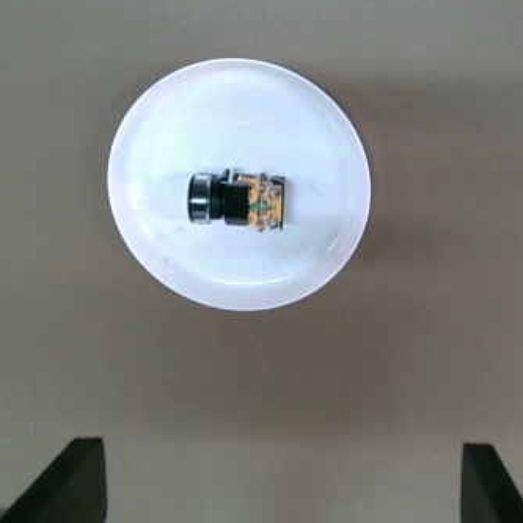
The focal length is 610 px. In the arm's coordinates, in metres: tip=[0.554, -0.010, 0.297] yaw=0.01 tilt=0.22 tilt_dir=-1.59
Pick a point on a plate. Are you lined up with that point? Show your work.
Plate: at (247, 115)
Where the gripper would land: (311, 182)
Gap right in the image: about -0.045 m
Gap up in the image: about 0.048 m
Image right, in the arm's axes = (cos(yaw), sin(yaw)) = (cos(0.01), sin(0.01)) = (1.000, 0.010)
Image up, in the arm's axes = (-sin(yaw), cos(yaw)) = (-0.010, 1.000)
Move = gap right * image right + gap up * image up = -0.045 * (1.000, 0.010) + 0.048 * (-0.010, 1.000) = (-0.045, 0.048) m
Goal = tip + move = (0.554, -0.010) + (-0.045, 0.048) = (0.509, 0.038) m
Length of the move = sqrt((-0.045)^2 + 0.048^2) = 0.066 m
Lined up (within 0.02 m)? 0.066 >= 0.02, so no
